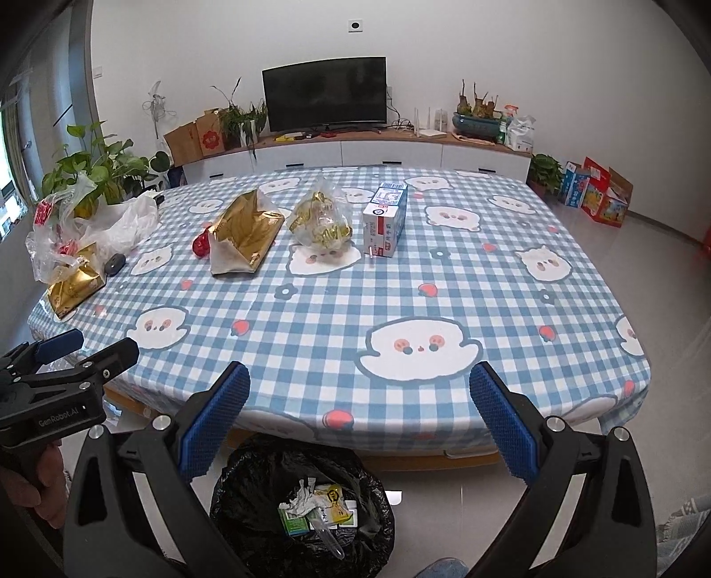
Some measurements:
Q: please estimate depth for point [471, 471]
(A) 52 cm (B) 18 cm (C) 30 cm (D) 90 cm
A: (A) 52 cm
Q: Estimate how far from the lens point [436, 277] is.
(A) 64 cm (B) 10 cm (C) 34 cm (D) 18 cm
A: (C) 34 cm
Q: Is it the case that point [284, 160] lies farther from the camera than point [461, 171]?
(A) Yes (B) No
A: (A) Yes
Q: Relative to the camera, is point [176, 270] farther off than point [201, 378]?
(A) Yes (B) No
A: (A) Yes
